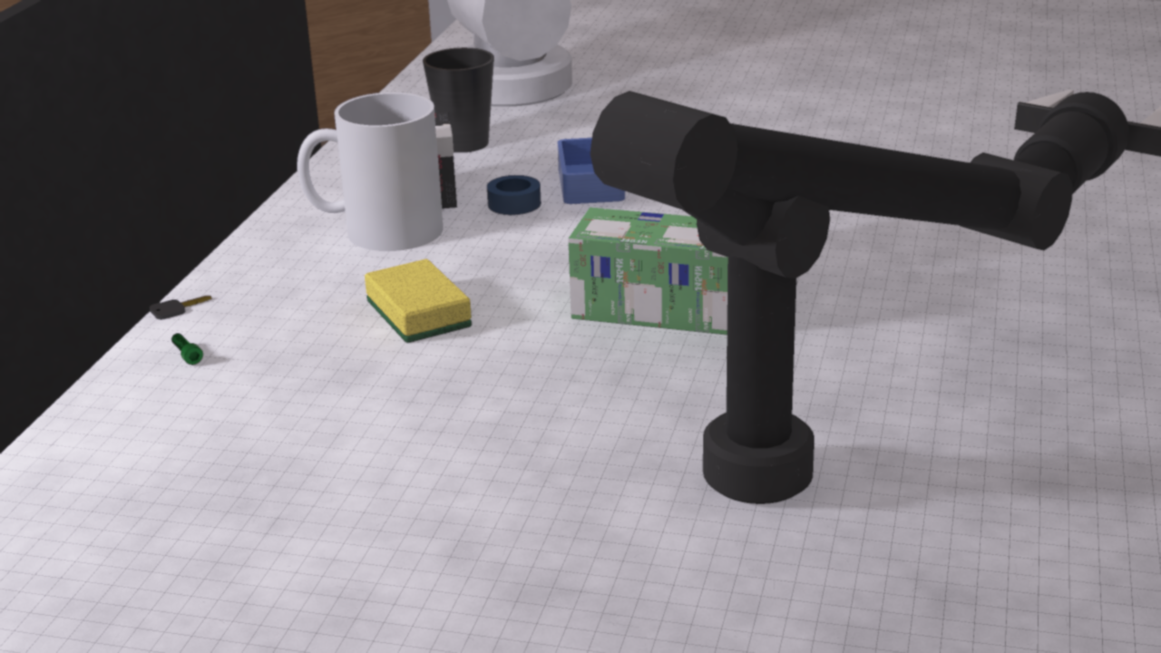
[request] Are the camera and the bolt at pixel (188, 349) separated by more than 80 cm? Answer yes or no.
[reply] Yes
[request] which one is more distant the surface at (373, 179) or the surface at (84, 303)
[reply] The surface at (84, 303)
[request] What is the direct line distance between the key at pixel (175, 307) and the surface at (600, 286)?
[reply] 35 cm
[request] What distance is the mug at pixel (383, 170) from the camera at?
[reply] 139 cm
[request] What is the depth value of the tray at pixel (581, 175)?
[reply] 149 cm
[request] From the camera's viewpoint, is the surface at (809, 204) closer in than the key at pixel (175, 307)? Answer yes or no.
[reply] Yes
